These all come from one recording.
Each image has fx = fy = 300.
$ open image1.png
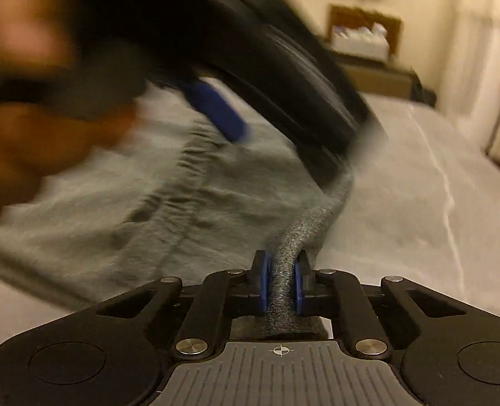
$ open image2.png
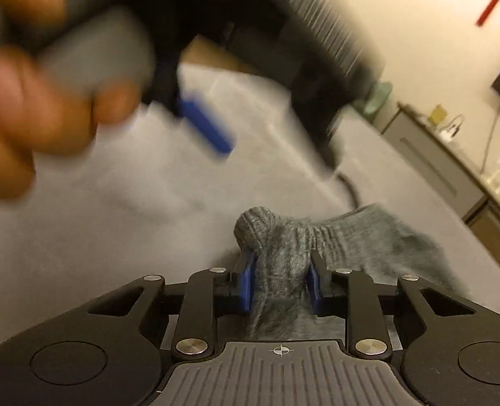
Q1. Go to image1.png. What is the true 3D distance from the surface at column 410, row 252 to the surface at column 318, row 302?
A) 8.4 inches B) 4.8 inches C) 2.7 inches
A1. B)

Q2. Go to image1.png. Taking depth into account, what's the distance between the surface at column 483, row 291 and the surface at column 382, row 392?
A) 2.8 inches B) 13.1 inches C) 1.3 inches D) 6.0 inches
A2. D)

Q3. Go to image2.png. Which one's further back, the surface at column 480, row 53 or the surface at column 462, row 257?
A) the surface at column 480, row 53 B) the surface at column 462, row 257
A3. A)

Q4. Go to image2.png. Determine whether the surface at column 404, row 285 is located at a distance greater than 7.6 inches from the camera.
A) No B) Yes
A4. A)

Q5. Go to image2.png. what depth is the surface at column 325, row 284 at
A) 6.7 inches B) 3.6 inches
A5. B)

